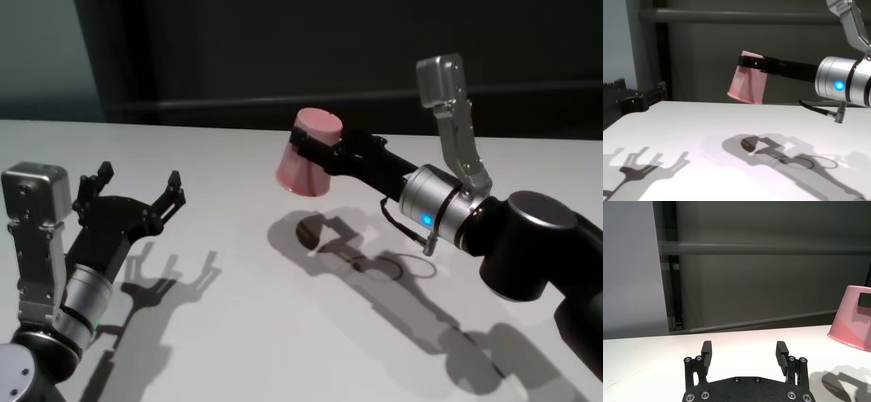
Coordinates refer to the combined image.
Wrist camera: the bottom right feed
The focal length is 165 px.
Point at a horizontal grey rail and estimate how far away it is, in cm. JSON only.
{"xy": [762, 247], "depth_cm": 66.4}
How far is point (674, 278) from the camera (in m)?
0.837
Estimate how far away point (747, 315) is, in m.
1.000
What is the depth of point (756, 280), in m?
0.939
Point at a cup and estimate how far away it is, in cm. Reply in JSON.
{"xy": [854, 320], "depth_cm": 22.1}
